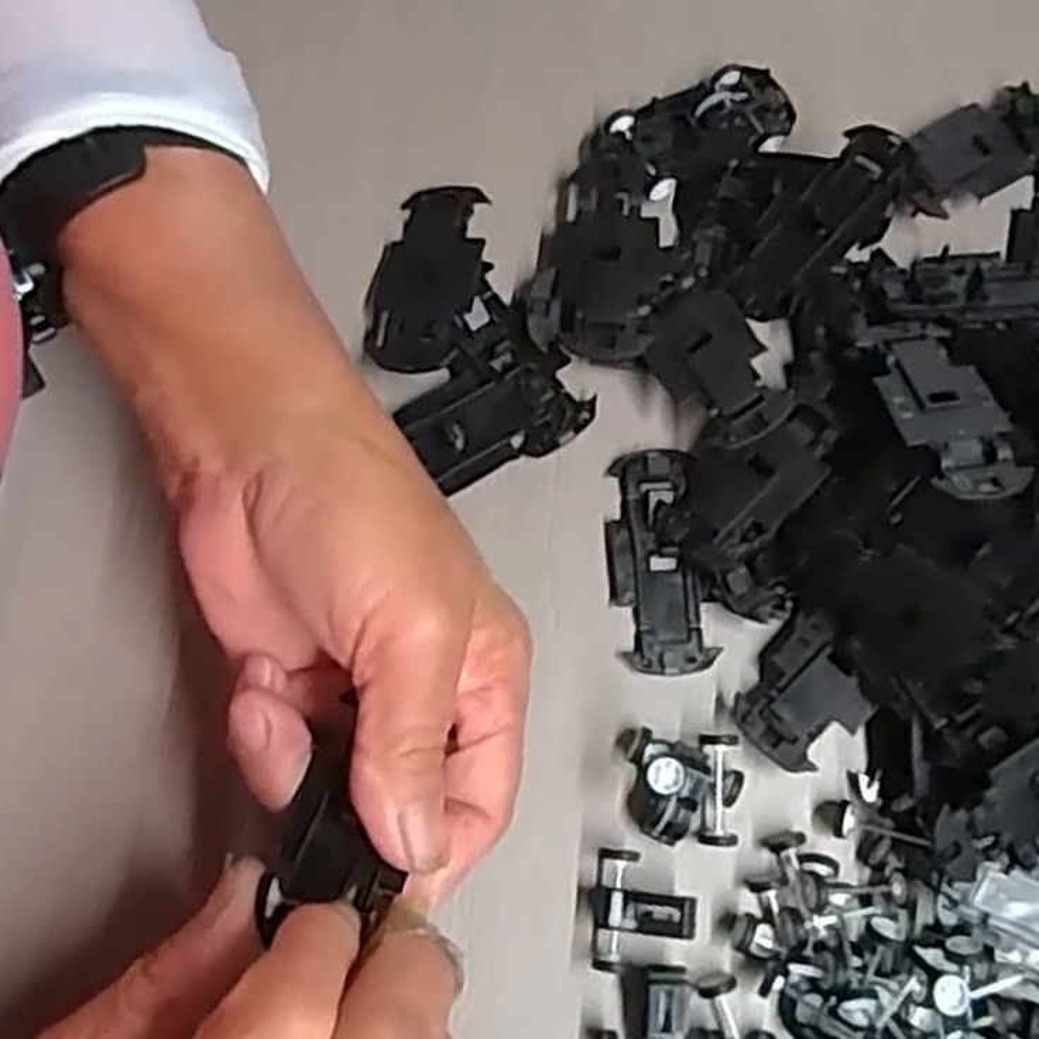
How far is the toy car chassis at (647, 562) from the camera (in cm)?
31.3
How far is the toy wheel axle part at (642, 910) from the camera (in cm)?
29.2
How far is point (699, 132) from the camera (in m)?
0.333
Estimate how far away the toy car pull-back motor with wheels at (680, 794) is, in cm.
29.8
